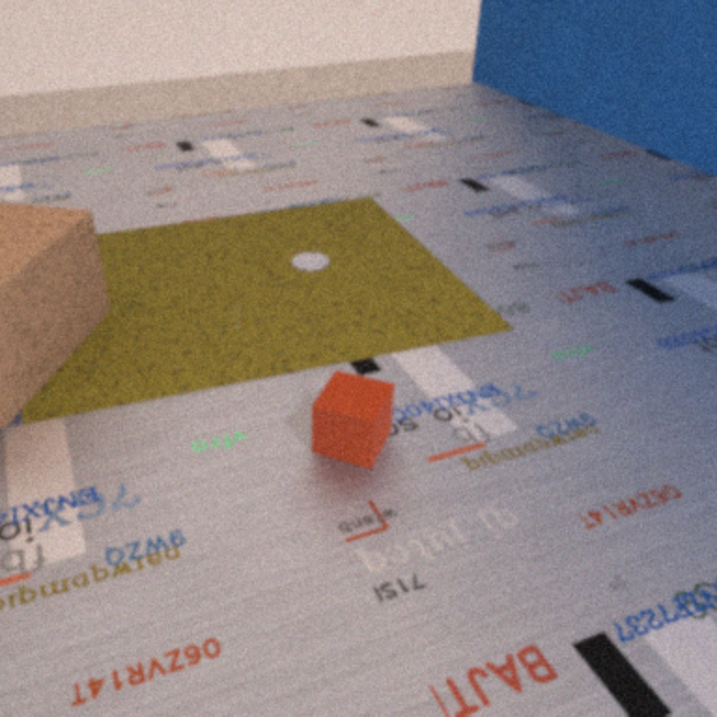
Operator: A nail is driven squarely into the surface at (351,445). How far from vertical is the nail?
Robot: about 90°
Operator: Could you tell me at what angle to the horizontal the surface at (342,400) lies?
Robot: about 1°
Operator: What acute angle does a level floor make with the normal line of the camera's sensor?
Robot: about 34°
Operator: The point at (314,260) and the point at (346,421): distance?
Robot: about 197 millimeters
